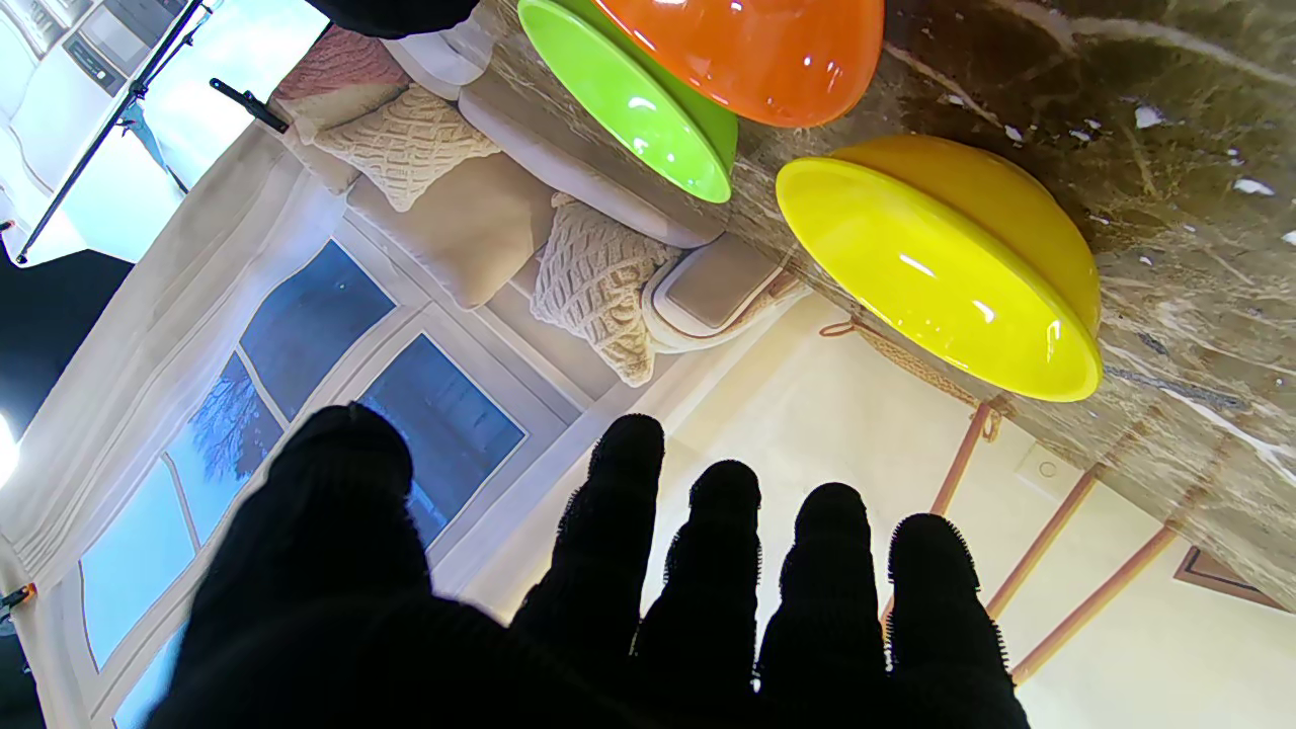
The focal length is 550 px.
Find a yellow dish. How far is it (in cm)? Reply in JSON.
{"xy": [987, 310], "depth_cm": 25.2}
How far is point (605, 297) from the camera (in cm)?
64.5
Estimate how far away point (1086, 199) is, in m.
0.193
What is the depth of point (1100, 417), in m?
0.350
